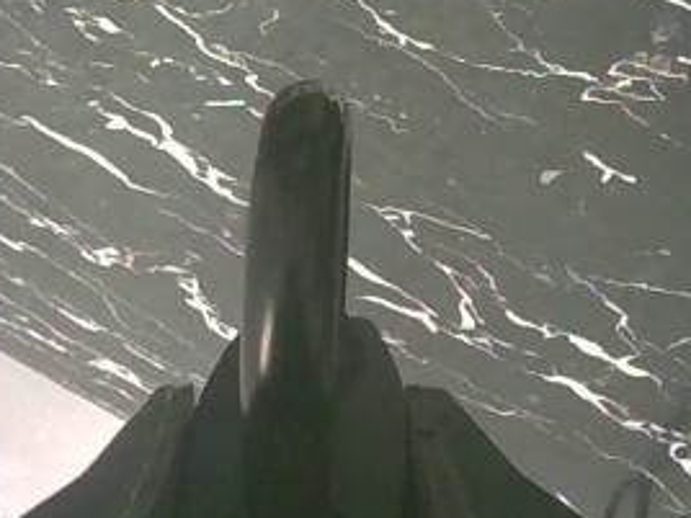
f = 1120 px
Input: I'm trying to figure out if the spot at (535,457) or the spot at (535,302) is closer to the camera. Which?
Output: the spot at (535,302)
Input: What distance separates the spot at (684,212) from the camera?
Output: 0.305 metres
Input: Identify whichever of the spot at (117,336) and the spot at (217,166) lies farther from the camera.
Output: the spot at (117,336)
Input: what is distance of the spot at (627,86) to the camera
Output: 0.274 metres
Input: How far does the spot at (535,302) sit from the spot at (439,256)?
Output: 0.036 metres
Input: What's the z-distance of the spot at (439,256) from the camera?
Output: 0.382 metres
